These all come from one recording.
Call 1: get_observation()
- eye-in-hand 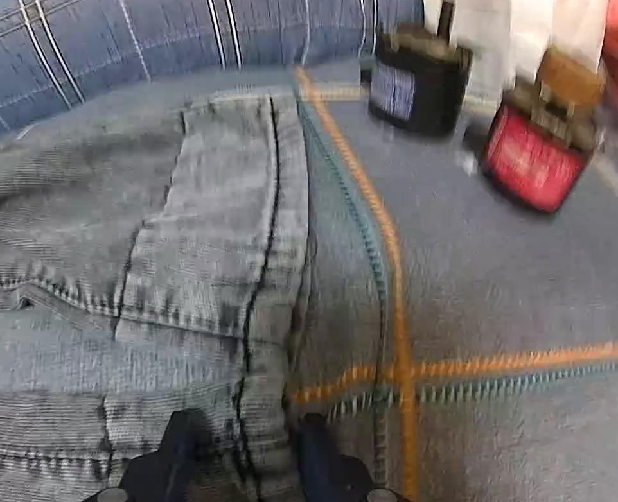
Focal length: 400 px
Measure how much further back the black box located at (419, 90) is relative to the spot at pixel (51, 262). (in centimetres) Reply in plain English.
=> It's 6.6 centimetres farther away.
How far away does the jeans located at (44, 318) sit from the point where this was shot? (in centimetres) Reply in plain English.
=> It's 12.7 centimetres away.
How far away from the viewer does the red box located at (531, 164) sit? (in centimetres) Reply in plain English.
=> It's 17.9 centimetres away.
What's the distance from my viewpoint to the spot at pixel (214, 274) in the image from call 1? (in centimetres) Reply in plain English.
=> The depth is 13.1 centimetres.
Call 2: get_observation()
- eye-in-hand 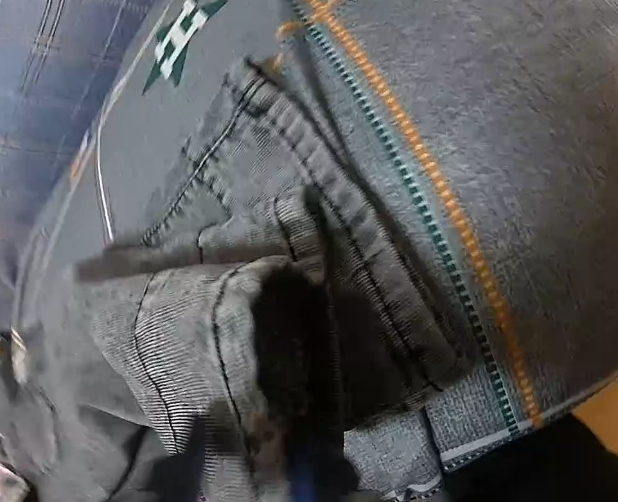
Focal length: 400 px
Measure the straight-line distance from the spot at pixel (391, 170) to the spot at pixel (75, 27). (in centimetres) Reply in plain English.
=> Straight line: 45.6 centimetres.
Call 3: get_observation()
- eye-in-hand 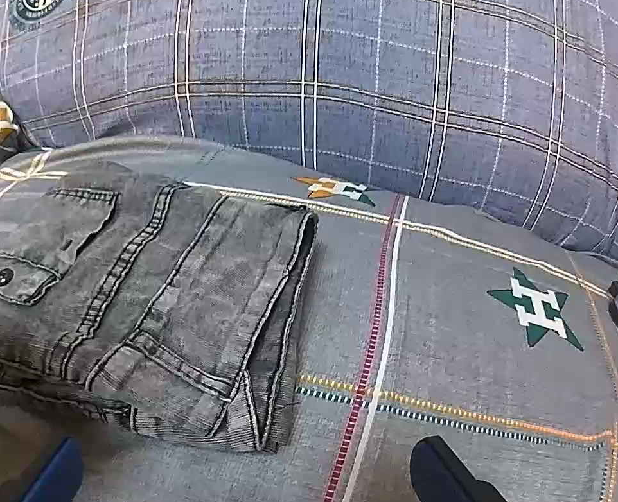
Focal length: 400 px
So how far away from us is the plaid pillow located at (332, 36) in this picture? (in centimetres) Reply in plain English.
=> Somewhere near 41.9 centimetres.
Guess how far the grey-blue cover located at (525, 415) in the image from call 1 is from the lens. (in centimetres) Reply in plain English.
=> It's 12.3 centimetres away.
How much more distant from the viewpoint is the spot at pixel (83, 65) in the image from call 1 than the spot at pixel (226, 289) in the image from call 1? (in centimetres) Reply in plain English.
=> That's about 16.2 centimetres.
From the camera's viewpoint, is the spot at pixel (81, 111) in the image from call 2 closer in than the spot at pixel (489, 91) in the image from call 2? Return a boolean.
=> False
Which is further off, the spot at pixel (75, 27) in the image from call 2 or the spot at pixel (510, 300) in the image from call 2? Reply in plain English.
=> The spot at pixel (75, 27) in the image from call 2 is further.
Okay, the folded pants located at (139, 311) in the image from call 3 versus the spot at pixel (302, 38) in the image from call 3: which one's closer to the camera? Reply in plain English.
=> Pretty sure it's the folded pants located at (139, 311) in the image from call 3.
